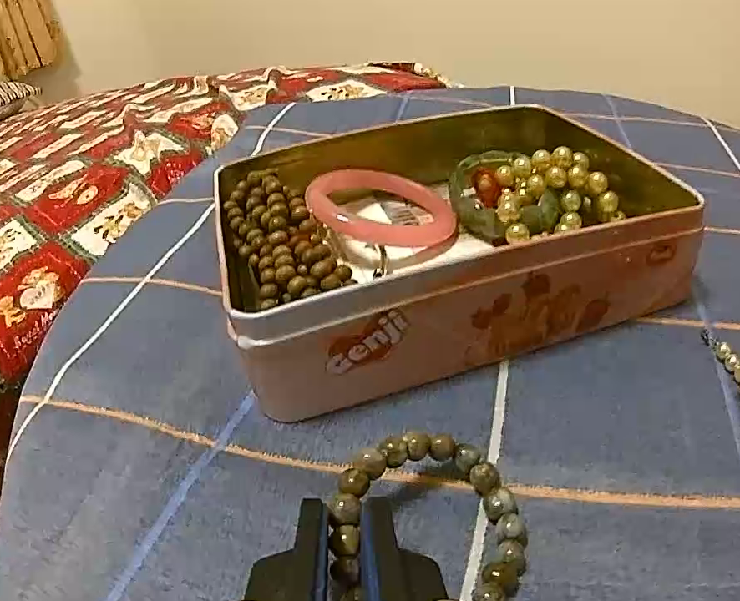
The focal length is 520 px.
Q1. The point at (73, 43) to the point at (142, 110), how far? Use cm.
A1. ~180.8 centimetres

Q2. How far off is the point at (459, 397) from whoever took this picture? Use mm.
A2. ~178 millimetres

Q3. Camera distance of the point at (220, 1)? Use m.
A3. ~1.738 metres

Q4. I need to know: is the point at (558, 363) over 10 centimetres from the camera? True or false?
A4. true

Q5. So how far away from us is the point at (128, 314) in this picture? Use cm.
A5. ~23.4 centimetres

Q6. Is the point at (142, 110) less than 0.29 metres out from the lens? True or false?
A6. false

